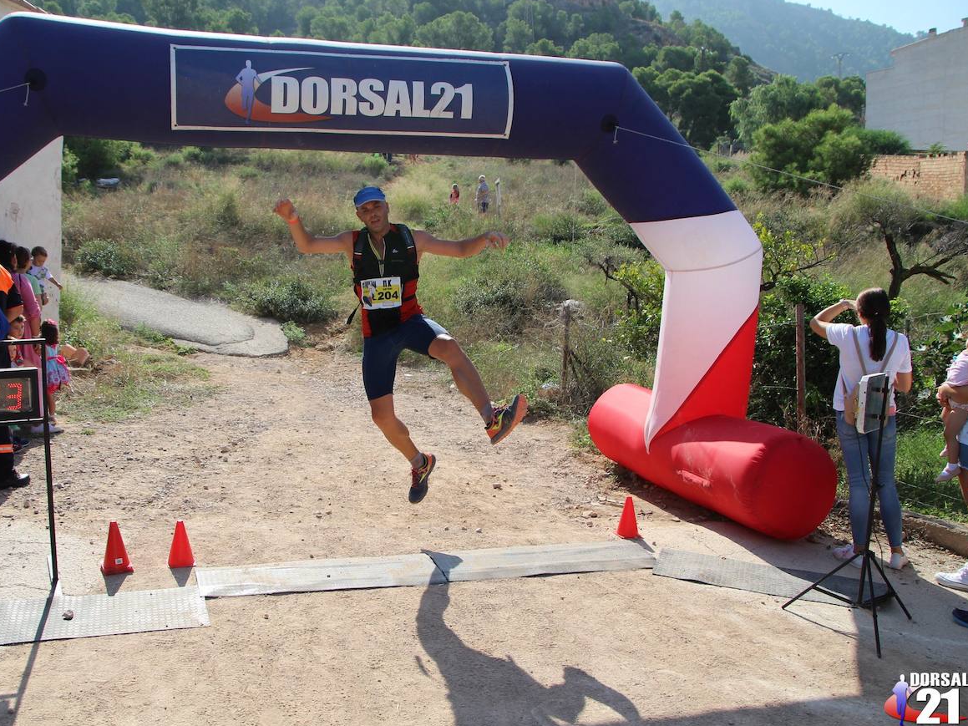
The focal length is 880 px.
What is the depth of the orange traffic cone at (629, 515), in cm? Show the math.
Edges: (626, 496), (634, 540)
Real size ≈ 32.1 cm
Size in pixels = √((634 - 626)² + (540 - 496)²) = 45 px
Distance = focal length × real size / size in pixels = 880 × 32.1 / 45 = 627.7 cm
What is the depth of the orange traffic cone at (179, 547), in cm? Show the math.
Edges: (181, 520), (181, 568)
Real size ≈ 30.1 cm
Size in pixels = 568 - 520 = 48 px
Distance = focal length × real size / size in pixels = 880 × 30.1 / 48 = 551.8 cm
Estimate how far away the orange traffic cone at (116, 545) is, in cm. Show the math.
Edges: (110, 521), (127, 574)
Real size ≈ 33.9 cm
Size in pixels = √((127 - 110)² + (574 - 521)²) = 56 px
Distance = focal length × real size / size in pixels = 880 × 33.9 / 56 = 532.7 cm
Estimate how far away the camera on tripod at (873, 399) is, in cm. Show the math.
Edges: (875, 373), (871, 432)
Real size ≈ 33.5 cm
Size in pixels = √((875 - 871)² + (432 - 373)²) = 59 px
Distance = focal length × real size / size in pixels = 880 × 33.5 / 59 = 499.7 cm
